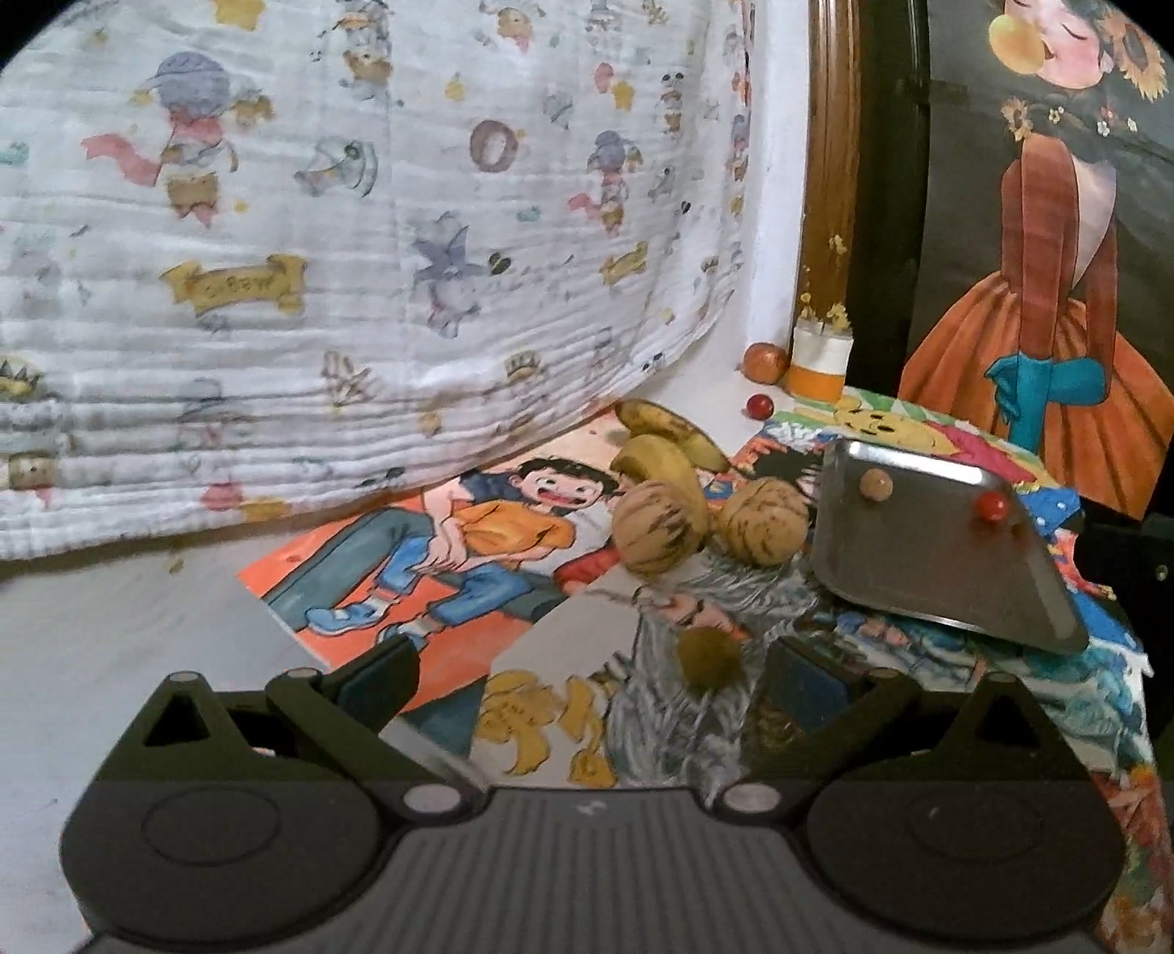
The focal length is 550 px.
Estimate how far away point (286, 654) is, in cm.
22.4
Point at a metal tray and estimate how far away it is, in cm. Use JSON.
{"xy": [915, 555], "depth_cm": 34.7}
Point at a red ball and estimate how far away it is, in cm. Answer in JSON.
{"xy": [760, 405], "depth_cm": 59.0}
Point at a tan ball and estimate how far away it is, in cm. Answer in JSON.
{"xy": [764, 521], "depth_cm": 29.9}
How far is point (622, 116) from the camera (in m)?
0.350
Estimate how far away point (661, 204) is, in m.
0.435
